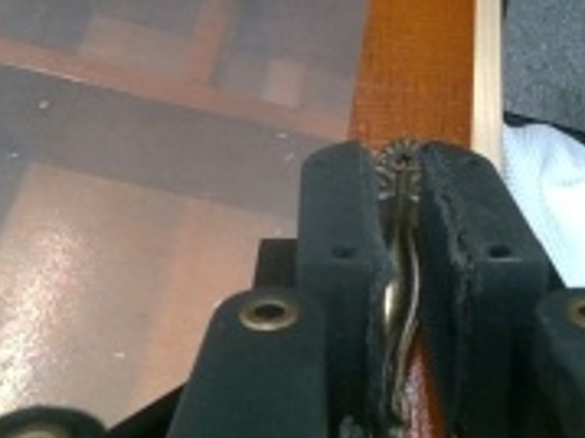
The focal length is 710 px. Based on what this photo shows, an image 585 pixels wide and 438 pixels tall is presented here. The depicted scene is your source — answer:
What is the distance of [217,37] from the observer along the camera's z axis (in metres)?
0.18

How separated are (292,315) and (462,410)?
2.5cm

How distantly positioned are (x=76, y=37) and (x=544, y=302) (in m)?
0.15

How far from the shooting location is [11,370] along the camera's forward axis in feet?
0.45

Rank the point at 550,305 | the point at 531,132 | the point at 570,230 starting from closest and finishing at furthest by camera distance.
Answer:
the point at 550,305 → the point at 570,230 → the point at 531,132

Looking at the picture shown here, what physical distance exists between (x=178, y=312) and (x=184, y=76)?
0.203 feet

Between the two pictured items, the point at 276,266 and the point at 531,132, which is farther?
the point at 531,132

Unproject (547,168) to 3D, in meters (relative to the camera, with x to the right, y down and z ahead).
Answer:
(0.117, -0.023, 0.319)

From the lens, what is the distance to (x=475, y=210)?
0.09 metres

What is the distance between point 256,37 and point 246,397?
134 millimetres

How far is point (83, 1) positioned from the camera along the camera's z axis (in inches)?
7.33

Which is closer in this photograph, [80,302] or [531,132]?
[80,302]

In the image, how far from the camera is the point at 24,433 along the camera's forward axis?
0.06m

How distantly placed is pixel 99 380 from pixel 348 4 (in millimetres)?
110

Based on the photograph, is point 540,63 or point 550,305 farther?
point 540,63

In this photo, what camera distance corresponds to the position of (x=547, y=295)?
0.249ft

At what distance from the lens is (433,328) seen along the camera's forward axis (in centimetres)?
8.9

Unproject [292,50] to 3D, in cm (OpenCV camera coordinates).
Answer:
(0.0, -4.3, 17.8)

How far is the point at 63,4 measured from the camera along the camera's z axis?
18.6 cm

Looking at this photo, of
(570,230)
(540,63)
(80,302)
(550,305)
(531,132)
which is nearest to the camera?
(550,305)

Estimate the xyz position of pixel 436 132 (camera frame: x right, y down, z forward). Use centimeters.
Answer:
(3.2, -2.0, 15.7)

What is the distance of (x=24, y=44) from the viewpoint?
18.0 centimetres

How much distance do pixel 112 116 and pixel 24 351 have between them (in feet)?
0.20
